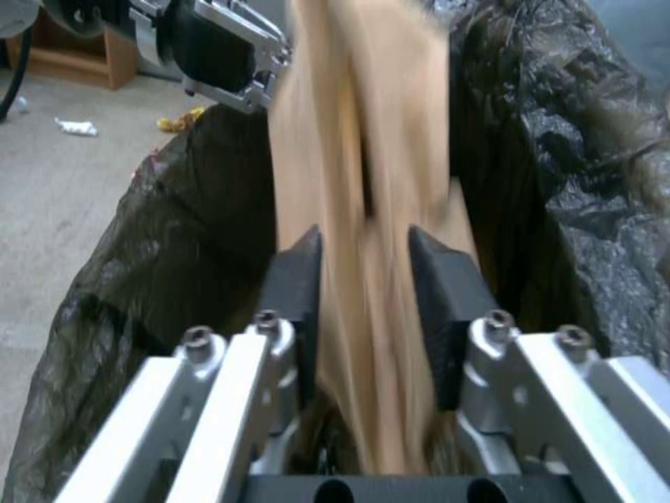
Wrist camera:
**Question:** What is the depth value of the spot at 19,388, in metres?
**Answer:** 0.49 metres

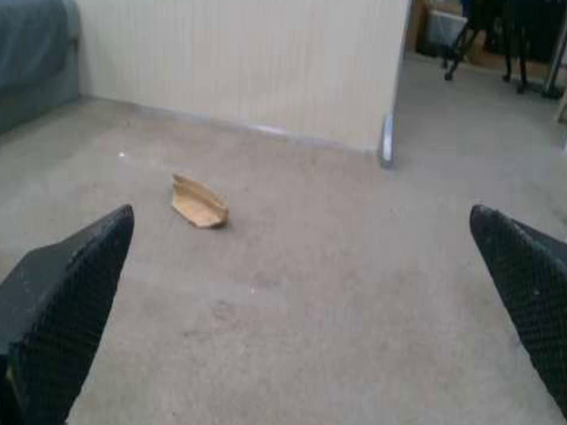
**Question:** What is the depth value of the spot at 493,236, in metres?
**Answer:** 0.11 metres

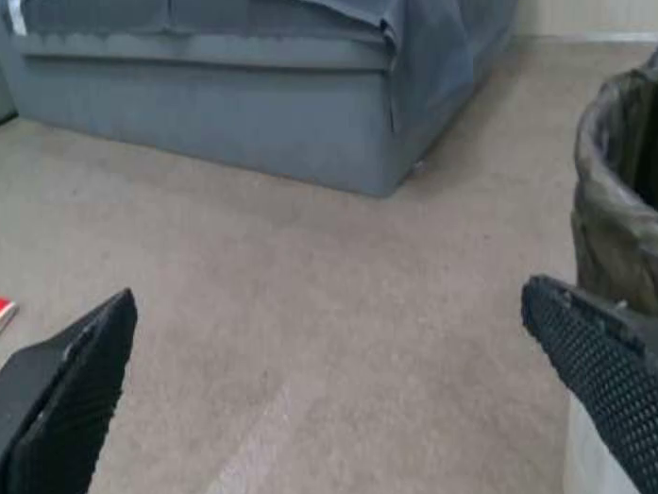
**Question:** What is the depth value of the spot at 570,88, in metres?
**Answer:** 1.08 metres

